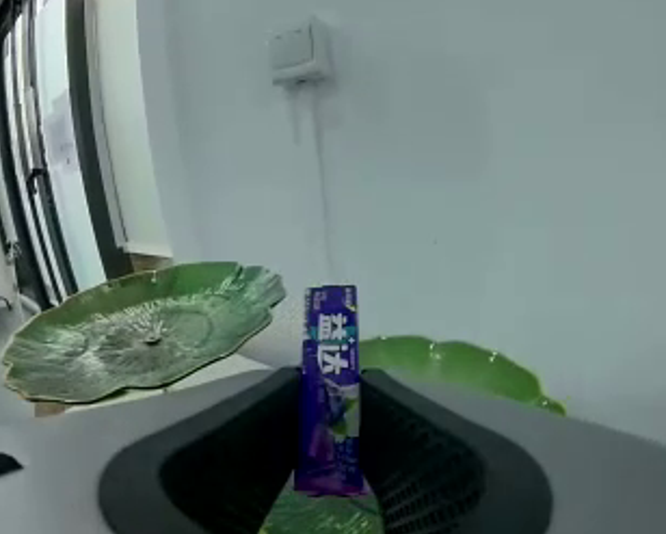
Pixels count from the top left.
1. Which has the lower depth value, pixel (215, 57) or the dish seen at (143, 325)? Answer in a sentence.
In the depth comparison of pixel (215, 57) and the dish seen at (143, 325), the closer one is the dish seen at (143, 325).
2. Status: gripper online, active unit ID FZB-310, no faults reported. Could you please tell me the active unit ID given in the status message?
FZB-310
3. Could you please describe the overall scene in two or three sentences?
A dark gripper is holding a small packet with Chinese characters on it in front of a pale wall. Green leaf-like dishes can be seen around it, and a white switch box is mounted high on the wall. On the left there is a window or door with dark framing.
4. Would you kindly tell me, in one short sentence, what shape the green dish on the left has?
It is broad and rounded with a wavy edge, like a lily pad or leaf.
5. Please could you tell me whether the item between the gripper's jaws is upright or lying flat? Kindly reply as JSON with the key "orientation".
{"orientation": "upright"}
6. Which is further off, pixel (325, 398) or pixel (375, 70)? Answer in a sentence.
Comparing how far pixel (325, 398) and pixel (375, 70) are from the camera, the farther is pixel (375, 70).
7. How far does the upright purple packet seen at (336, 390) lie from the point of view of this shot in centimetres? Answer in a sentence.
The z-distance from the camera to the upright purple packet seen at (336, 390) is 11.0 centimeters.
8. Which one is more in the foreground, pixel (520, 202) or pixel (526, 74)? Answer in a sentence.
Between pixel (520, 202) and pixel (526, 74), the lens is nearest to pixel (526, 74).
